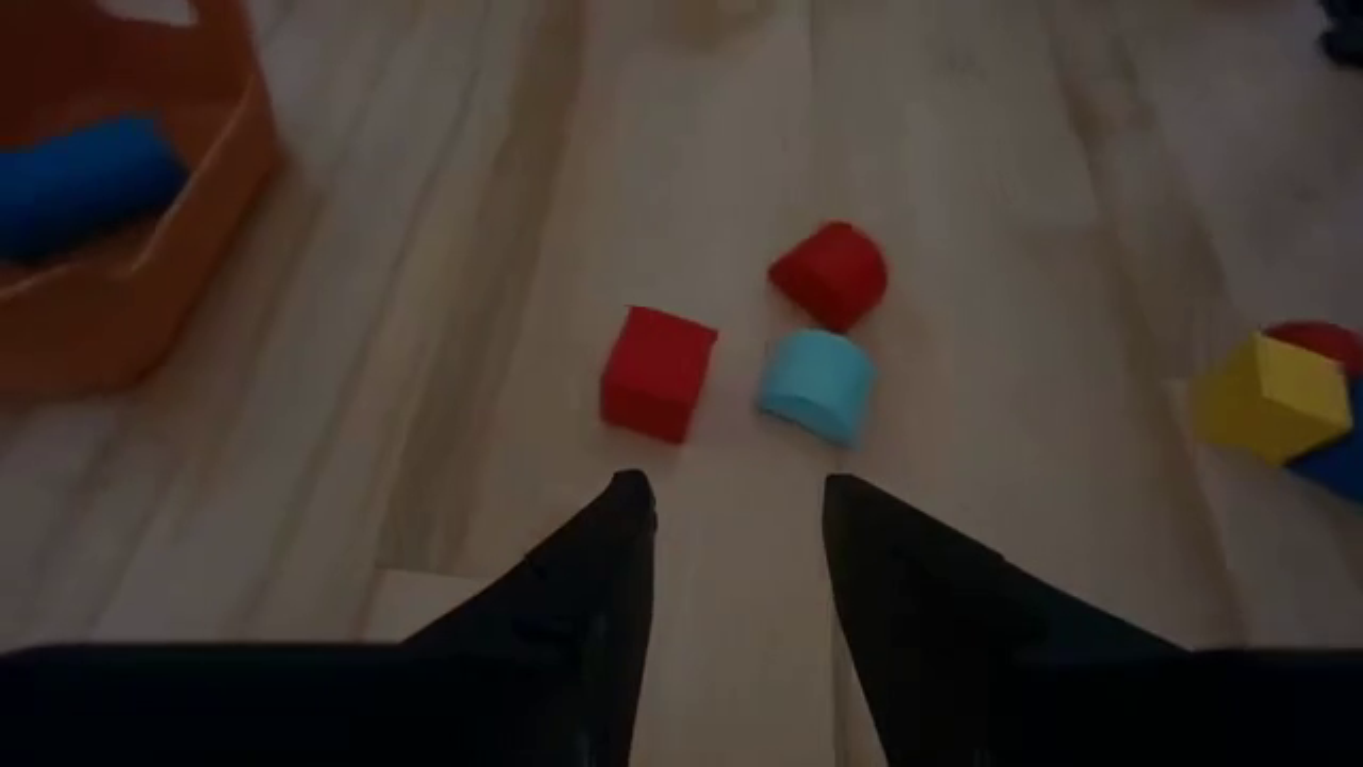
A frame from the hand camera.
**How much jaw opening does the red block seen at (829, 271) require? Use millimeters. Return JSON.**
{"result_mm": 38}

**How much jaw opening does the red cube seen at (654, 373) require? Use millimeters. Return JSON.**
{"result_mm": 30}

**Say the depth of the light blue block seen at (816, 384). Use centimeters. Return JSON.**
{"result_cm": 23.3}

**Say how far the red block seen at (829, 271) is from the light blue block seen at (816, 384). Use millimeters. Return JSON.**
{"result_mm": 49}

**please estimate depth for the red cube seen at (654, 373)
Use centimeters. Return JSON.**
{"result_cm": 21.4}

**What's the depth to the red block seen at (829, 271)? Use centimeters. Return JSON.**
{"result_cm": 25.6}

